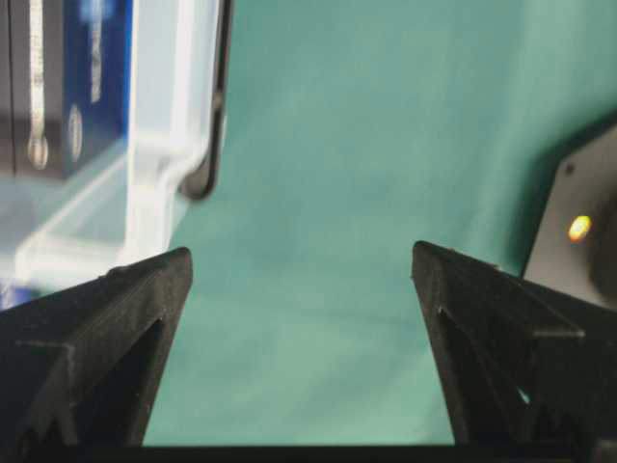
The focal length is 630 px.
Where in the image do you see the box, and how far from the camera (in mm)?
[40,87], 258 mm

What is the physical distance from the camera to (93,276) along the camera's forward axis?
23.8 cm

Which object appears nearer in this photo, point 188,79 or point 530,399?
point 530,399

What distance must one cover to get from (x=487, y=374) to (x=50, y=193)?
0.23m

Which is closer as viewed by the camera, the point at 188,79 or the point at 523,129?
the point at 188,79

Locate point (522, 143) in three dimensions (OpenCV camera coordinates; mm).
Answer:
(130, -58, 375)

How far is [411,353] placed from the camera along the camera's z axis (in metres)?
0.43

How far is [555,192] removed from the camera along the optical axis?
0.36 meters

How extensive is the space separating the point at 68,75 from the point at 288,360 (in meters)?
0.25

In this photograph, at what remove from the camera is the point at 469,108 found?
1.211ft

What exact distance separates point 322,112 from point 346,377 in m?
0.19

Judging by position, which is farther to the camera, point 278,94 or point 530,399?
point 278,94

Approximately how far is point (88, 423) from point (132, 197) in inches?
4.75

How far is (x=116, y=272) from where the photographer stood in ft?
0.43

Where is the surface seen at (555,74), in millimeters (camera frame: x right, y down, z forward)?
(144, -95, 359)

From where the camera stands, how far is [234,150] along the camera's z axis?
1.261 feet

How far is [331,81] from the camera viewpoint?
14.43 inches

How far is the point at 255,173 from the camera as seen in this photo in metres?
0.39
